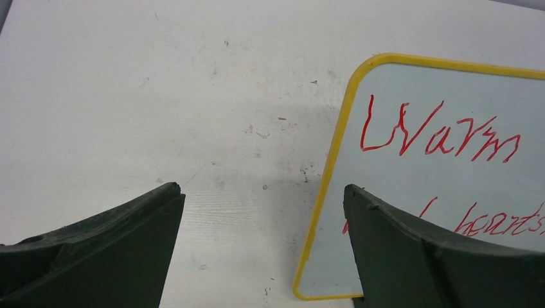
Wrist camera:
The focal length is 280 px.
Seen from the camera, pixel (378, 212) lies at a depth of 3.9 in.
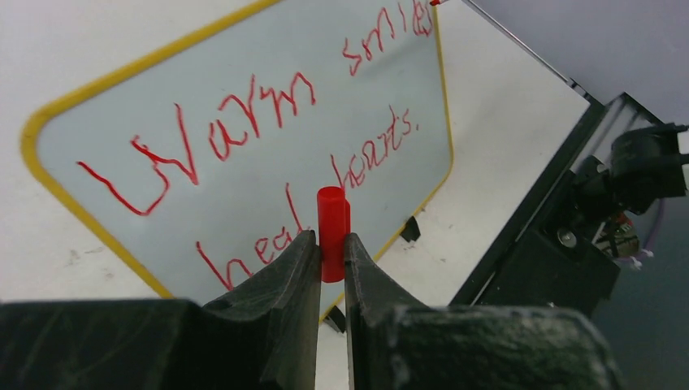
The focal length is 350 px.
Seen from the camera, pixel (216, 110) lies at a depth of 8.8 in.
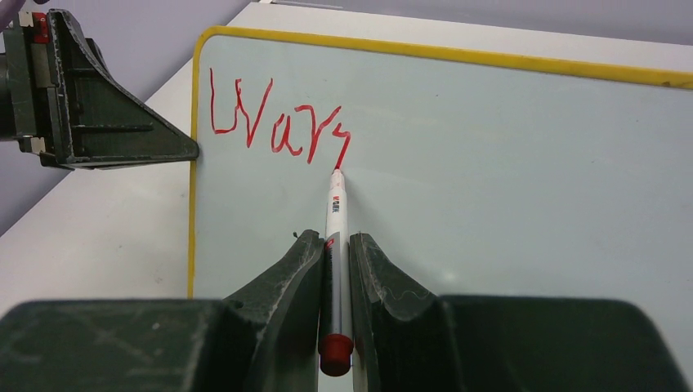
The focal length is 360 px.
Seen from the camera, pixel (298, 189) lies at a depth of 9.3 in.
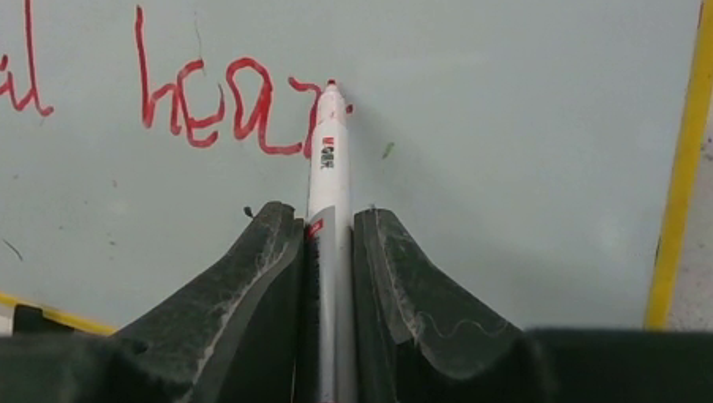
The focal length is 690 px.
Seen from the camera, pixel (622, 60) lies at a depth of 7.2 in.
